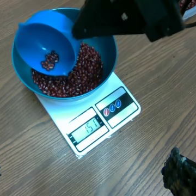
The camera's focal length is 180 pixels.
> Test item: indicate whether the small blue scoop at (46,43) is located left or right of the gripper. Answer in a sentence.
The small blue scoop at (46,43) is positioned to the gripper's left.
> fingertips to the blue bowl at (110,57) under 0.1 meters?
no
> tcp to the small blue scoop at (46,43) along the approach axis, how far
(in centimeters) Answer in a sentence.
Counting only the direction the gripper points, the small blue scoop at (46,43) is ahead of the jaw tips by 18.2 centimeters.
